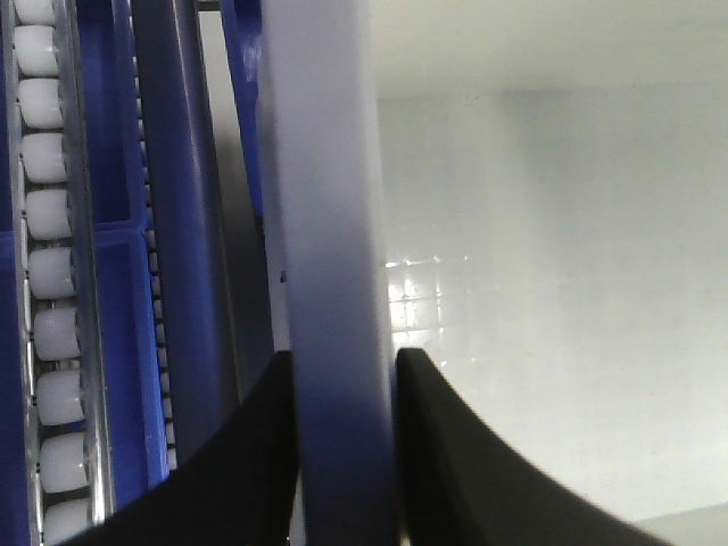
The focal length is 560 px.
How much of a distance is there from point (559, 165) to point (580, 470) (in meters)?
0.171

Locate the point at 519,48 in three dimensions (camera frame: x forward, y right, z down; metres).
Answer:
(0.263, 0.078, -0.093)

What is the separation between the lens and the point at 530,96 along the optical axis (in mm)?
323

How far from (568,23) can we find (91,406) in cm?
30.7

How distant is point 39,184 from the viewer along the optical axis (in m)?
0.337

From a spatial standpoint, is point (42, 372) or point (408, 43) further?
point (42, 372)

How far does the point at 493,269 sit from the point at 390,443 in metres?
0.228

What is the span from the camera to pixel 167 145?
0.305m

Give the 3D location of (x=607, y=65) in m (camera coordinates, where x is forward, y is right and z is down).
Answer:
(0.291, 0.132, -0.094)

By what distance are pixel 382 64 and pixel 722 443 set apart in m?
0.290

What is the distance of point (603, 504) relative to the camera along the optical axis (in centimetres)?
31.6

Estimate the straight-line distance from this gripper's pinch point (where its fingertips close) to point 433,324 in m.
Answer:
0.195

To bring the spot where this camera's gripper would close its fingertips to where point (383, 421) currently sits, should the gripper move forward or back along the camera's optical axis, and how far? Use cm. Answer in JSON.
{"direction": "back", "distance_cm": 2.6}

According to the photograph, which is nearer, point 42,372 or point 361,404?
point 361,404

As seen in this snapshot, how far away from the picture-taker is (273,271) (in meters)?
0.278

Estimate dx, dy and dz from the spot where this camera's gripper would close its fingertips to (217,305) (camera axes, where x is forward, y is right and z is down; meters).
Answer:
(0.174, -0.069, 0.000)

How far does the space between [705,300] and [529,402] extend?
12.4 cm

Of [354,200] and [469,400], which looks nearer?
[354,200]

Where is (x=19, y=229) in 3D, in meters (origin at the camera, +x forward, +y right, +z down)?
(0.327, -0.189, -0.011)

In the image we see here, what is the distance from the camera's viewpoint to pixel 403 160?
31.2 cm

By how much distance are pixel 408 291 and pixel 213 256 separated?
0.351 ft

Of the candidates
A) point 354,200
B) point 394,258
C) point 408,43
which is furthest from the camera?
point 394,258

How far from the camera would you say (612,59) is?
0.285m

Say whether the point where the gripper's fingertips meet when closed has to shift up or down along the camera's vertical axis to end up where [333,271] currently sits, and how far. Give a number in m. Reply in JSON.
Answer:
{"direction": "up", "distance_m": 0.026}

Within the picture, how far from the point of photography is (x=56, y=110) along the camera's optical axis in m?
0.344

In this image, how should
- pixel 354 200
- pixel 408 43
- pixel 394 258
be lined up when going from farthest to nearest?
pixel 394 258 > pixel 408 43 > pixel 354 200

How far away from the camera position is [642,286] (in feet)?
1.073
